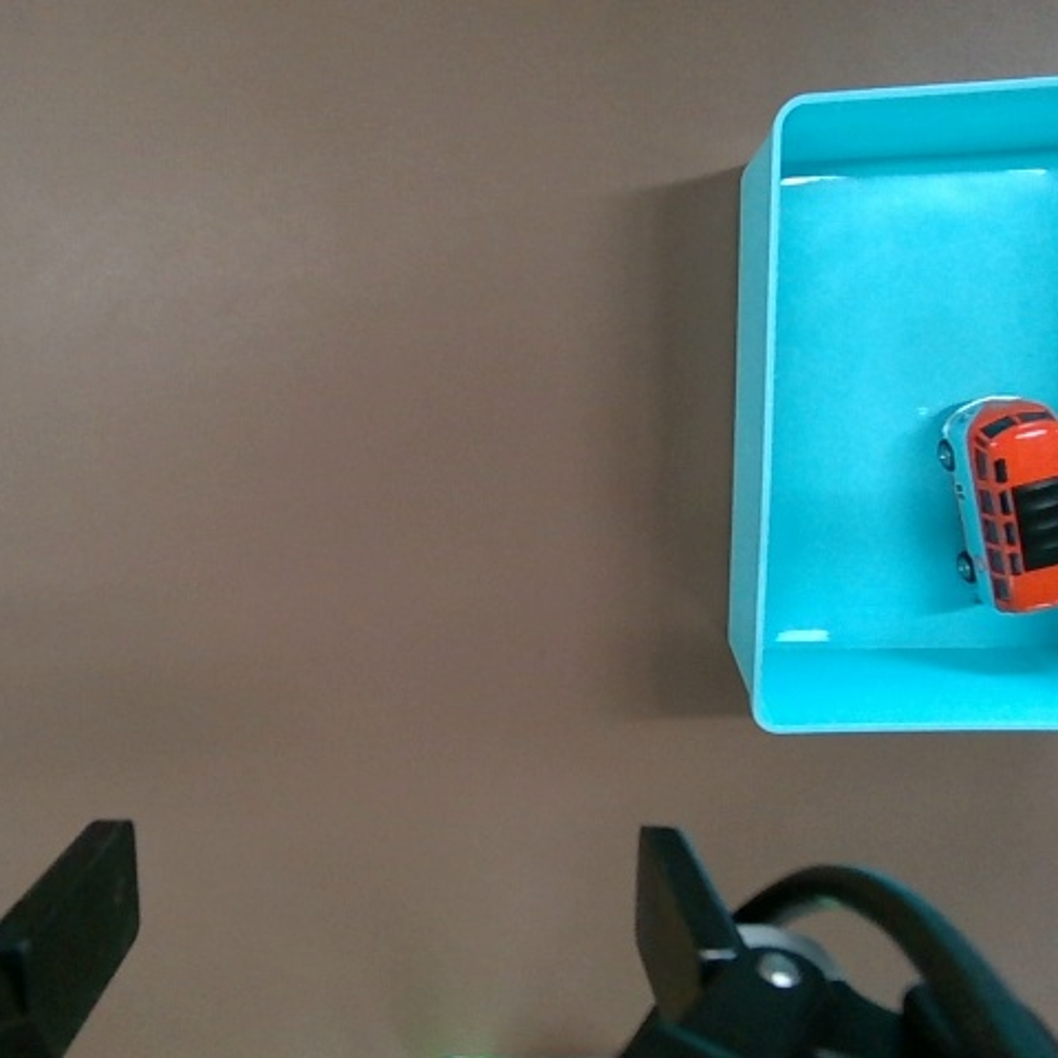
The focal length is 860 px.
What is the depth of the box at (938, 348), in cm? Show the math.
Actual size ~ 32.2 cm
Opposite edges: (938, 84), (938, 730)
Size in the image = 730 - 84 = 646 px
Distance from the camera = focal length * actual size / size in the image = 860 * 32.2 / 646 = 42.9 cm
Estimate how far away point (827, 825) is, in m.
0.58
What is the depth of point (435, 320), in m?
0.53
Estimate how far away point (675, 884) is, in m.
0.12
